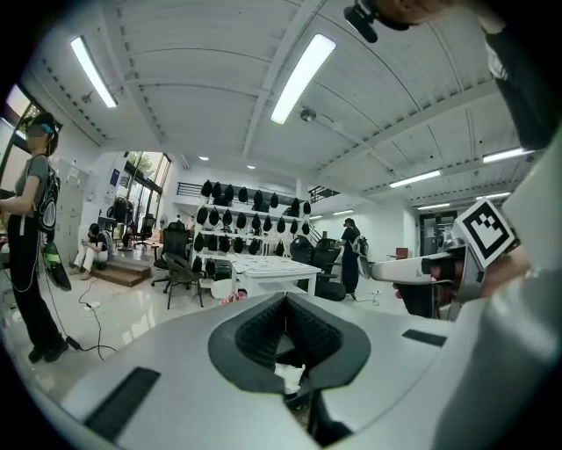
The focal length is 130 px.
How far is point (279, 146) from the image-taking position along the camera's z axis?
2.435m

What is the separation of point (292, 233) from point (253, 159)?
1.811 metres

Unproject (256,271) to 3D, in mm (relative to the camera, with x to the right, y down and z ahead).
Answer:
(-167, 281, 803)

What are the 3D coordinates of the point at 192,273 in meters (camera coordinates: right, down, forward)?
(-1.272, 0.666, 1.601)

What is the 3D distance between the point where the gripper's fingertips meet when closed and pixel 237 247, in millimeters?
1981

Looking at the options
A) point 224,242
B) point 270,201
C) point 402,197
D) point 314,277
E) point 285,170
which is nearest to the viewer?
point 314,277

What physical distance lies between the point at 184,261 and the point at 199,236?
43.5 cm

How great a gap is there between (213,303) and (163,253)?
128.3 cm

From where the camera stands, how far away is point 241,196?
2.062 meters

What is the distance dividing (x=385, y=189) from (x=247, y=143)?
3796 millimetres

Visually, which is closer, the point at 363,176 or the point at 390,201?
the point at 363,176

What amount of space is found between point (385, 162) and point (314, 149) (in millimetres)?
1509

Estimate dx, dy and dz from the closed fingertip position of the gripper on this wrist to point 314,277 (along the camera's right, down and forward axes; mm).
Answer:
(241, 353, 898)

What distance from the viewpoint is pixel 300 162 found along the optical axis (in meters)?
2.947

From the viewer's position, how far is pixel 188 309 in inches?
51.00

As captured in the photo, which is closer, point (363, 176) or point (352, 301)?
point (352, 301)

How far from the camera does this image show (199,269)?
5.641 feet

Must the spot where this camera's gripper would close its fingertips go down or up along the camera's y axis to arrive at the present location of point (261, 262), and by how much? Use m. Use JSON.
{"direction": "down", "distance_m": 0.260}

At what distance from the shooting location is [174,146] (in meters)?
2.086

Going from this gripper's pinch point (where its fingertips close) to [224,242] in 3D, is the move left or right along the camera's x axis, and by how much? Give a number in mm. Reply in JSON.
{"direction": "left", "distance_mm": 901}

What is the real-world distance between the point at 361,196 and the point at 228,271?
4.175 metres

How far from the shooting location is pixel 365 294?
2248 millimetres

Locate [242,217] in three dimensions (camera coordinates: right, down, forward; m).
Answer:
(-0.630, -0.137, 2.006)

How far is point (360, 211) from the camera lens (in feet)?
15.870

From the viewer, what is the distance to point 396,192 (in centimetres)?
343.7

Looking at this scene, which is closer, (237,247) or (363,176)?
(237,247)

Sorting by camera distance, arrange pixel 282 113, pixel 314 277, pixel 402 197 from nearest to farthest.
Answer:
pixel 314 277
pixel 282 113
pixel 402 197
